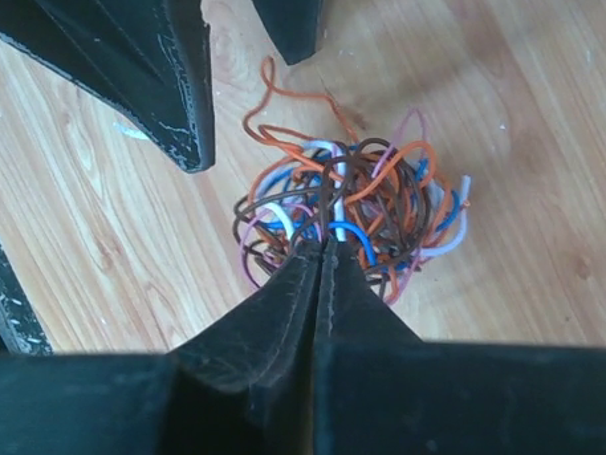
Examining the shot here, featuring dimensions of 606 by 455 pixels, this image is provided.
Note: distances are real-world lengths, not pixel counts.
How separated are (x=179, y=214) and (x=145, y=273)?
3.7cm

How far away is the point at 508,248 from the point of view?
22.7cm

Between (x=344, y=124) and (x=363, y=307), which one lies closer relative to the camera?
(x=363, y=307)

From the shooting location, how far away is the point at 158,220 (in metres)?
0.28

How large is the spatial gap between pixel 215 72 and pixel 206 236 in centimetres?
7.6

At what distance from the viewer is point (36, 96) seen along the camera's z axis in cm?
28.9

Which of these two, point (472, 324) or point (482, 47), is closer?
point (482, 47)

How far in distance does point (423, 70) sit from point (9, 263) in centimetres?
24.2

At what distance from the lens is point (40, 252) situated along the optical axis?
30.8 centimetres

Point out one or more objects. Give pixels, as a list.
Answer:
- cables (354, 206)

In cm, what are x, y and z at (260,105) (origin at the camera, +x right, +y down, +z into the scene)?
(-1.8, -5.4, 24.9)

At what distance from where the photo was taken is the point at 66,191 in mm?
294

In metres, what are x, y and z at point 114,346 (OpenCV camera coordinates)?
(-0.096, 0.061, 0.304)

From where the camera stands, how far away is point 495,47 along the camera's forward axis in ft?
0.70

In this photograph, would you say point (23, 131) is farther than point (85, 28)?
Yes

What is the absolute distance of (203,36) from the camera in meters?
0.15

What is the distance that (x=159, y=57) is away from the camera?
15.3 cm

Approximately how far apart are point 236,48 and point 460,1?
0.321 ft
